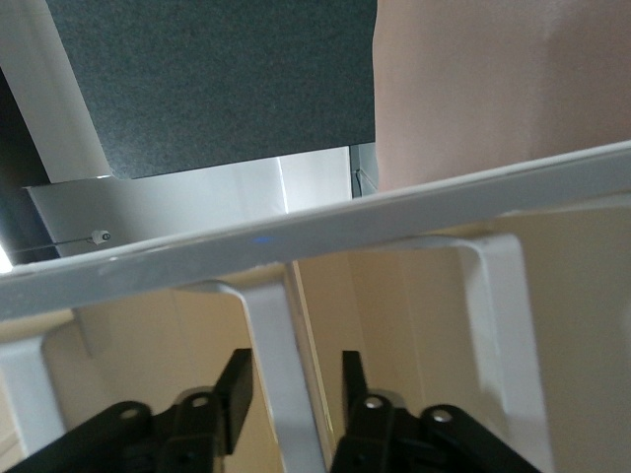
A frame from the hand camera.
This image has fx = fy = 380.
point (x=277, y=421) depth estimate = 11 centimeters.
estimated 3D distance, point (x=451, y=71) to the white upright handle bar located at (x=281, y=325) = 29 centimeters.
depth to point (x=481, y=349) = 12 centimeters.
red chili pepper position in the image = Red chili pepper not found.
